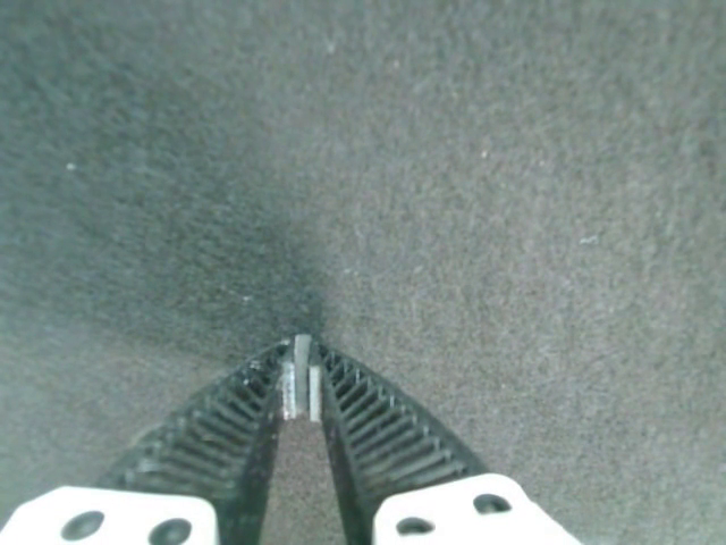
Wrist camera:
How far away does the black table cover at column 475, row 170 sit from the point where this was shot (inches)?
The black table cover at column 475, row 170 sits about 4.9 in away.
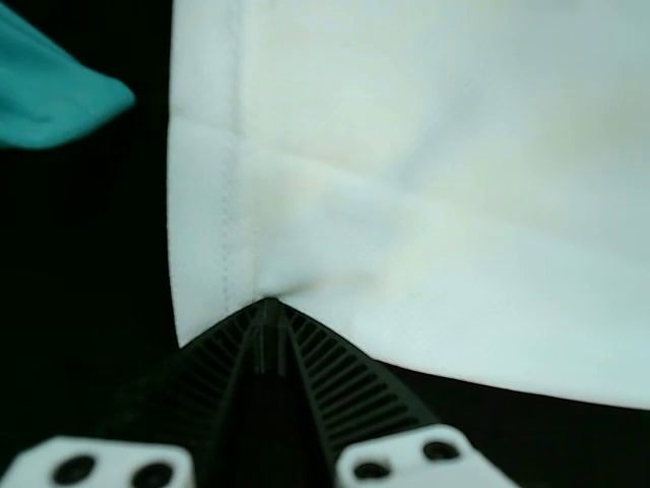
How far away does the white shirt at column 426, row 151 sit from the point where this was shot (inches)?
The white shirt at column 426, row 151 sits about 5.5 in away.
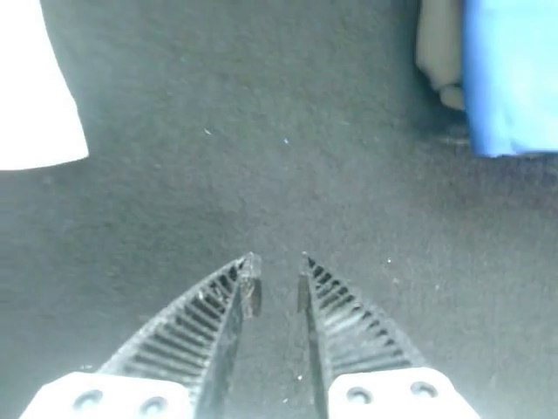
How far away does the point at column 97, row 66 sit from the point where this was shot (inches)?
The point at column 97, row 66 sits about 6.9 in away.
